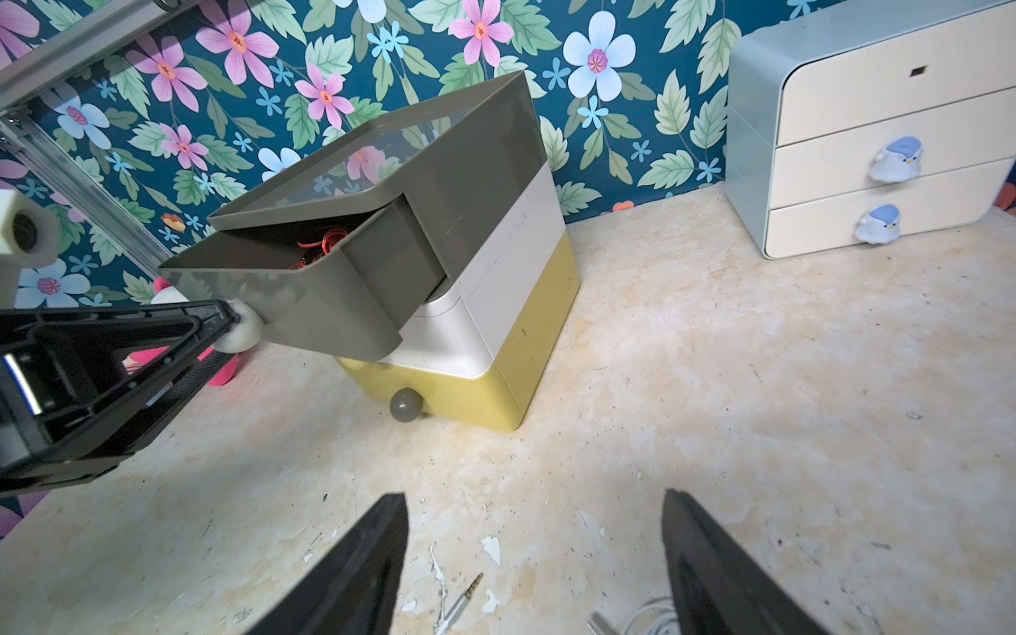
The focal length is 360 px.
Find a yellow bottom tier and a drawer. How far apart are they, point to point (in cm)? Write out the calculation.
Yellow bottom tier: at (488, 400), depth ≈ 28.3 cm
Drawer: at (862, 87), depth ≈ 26.4 cm
Difference in the image plane ≈ 35.7 cm
Depth difference = 28.3 − 26.4 = 1.9 cm
Total distance = √(difference in the image plane² + depth difference²) = √(35.7² + 1.9²) = 35.8 cm
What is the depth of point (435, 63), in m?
0.464
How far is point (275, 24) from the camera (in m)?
0.452
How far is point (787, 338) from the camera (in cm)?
29.3
